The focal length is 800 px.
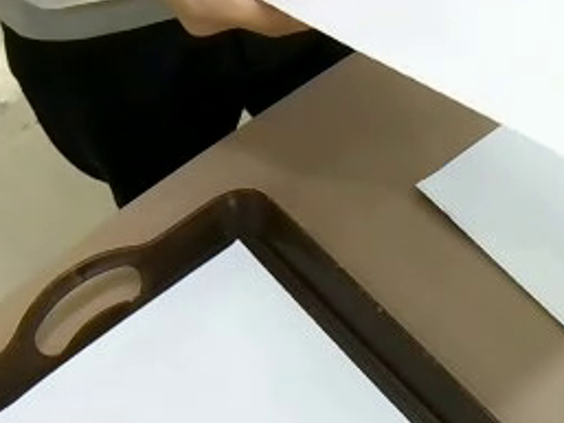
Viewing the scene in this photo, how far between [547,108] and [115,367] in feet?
1.025

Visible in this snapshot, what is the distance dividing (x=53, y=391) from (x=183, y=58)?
37.6cm

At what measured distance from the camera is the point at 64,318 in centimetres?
52.6

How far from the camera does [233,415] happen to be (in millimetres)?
486

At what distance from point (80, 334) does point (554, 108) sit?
33.5 centimetres

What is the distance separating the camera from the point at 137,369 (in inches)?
19.93

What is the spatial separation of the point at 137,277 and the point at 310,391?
0.146 metres

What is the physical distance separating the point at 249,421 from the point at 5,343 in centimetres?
18.4

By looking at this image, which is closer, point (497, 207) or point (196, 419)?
point (196, 419)

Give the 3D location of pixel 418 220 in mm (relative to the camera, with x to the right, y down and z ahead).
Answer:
(97, 6, 566)

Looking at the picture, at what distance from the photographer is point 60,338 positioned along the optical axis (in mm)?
521

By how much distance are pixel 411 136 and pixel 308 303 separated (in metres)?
0.166

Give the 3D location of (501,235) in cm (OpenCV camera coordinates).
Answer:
(15.7, 1.6, 55.5)

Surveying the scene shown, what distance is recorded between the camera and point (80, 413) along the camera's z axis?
49.1 cm

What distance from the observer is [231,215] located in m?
0.553

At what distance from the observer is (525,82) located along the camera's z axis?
412 mm

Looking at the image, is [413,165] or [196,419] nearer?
[196,419]

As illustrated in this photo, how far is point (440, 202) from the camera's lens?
0.572 metres

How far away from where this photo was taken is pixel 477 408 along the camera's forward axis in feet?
1.507

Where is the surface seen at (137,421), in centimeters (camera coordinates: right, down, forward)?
(-9.4, 13.0, 48.6)
